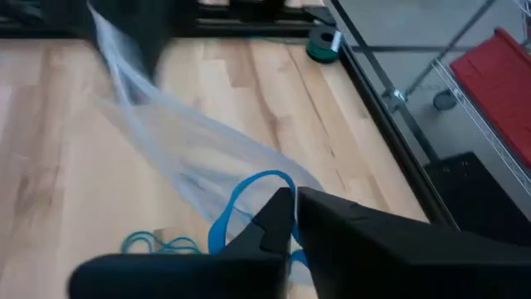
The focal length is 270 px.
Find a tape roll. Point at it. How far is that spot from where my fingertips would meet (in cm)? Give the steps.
Where the fingertips would meet: at (292, 196), depth ≈ 10.9 cm
Tape roll: at (323, 45), depth ≈ 48.4 cm
Forward = object depth - fingertip depth = 48.4 - 10.9 = 37.5 cm
Right of the fingertips ≈ 9.3 cm
Down from the fingertips ≈ -21.0 cm
Straight-line distance = √(forward² + right² + down²) = √(37.5² + 9.3² + (-21.0)²) = 44.0 cm
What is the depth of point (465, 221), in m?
0.562
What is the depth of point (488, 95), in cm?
104.2
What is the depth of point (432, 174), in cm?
61.1
